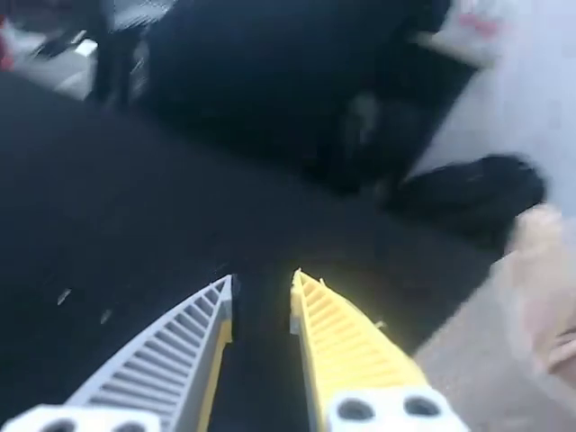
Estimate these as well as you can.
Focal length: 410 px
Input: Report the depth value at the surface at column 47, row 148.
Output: Depth: 40.9 cm.
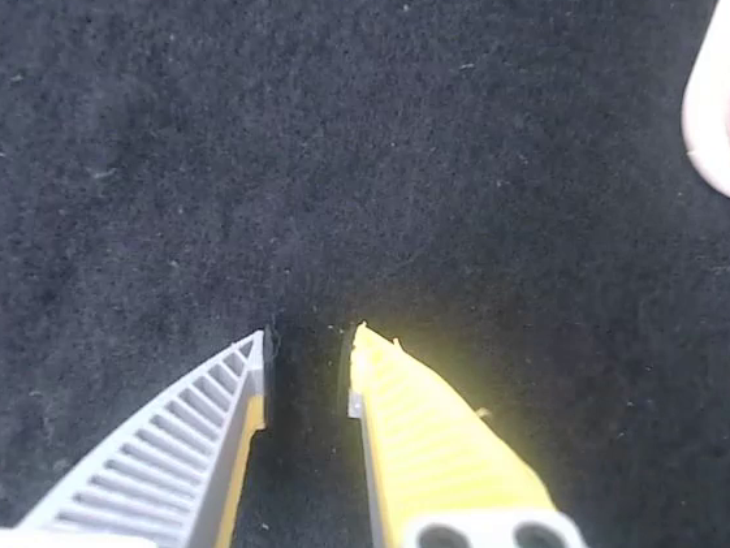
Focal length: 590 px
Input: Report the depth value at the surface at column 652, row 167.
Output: Depth: 13.3 cm.
